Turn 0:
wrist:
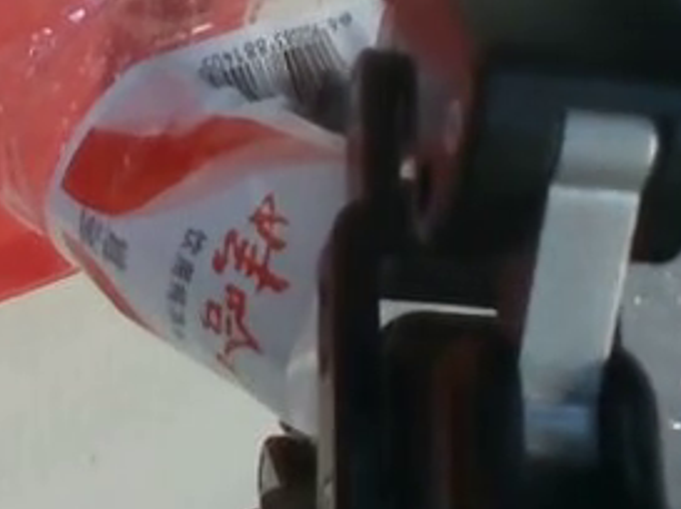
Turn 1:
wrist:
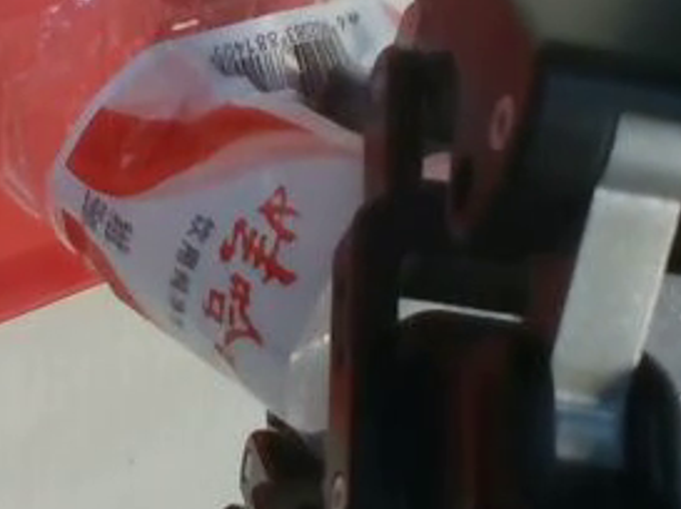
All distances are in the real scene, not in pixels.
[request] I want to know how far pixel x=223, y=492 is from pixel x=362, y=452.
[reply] 17.3in.
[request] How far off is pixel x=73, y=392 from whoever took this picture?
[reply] 19.0in.
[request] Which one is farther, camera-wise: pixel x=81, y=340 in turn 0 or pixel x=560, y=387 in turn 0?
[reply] Pixel x=81, y=340 in turn 0.
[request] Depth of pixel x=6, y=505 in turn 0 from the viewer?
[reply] 20.2in.
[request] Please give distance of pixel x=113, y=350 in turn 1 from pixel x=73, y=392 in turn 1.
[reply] 0.7in.
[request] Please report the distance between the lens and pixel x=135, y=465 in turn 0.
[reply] 22.3in.
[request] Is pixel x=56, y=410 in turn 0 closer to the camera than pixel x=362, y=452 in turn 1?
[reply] No.
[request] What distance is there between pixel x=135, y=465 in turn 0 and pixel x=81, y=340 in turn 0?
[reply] 3.4in.
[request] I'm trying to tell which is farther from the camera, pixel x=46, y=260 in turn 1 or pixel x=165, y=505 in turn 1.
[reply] Pixel x=165, y=505 in turn 1.
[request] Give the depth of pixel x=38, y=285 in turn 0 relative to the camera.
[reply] 17.4in.
